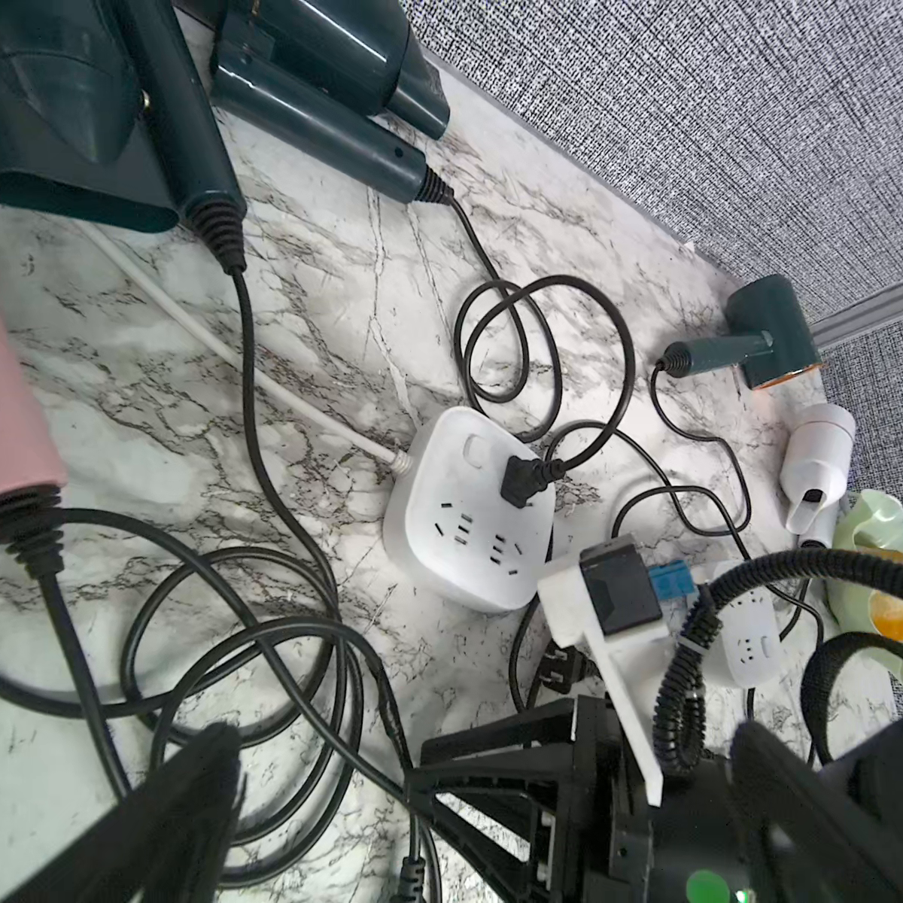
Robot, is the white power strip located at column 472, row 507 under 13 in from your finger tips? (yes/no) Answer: Yes.
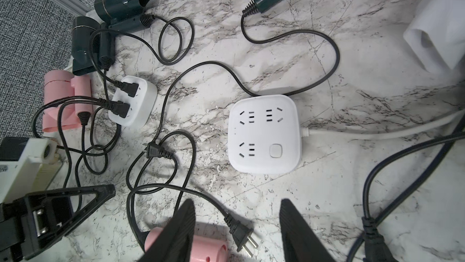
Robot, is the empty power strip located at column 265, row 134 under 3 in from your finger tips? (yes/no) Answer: No.
